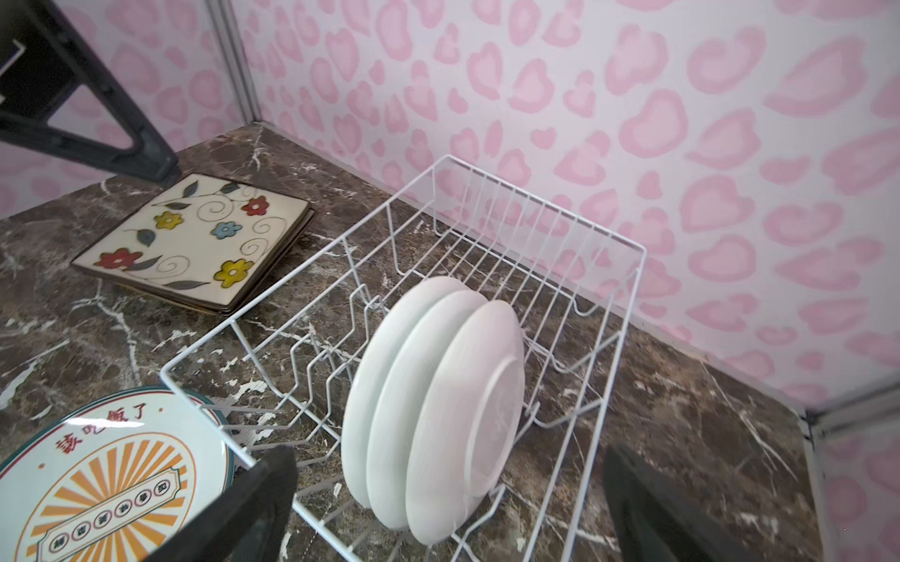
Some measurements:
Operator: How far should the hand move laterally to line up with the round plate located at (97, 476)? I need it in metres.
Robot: left 0.322 metres
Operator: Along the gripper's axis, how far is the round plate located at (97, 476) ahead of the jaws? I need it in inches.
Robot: 4.7 inches
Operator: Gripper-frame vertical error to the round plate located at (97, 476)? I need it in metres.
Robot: down 0.189 metres
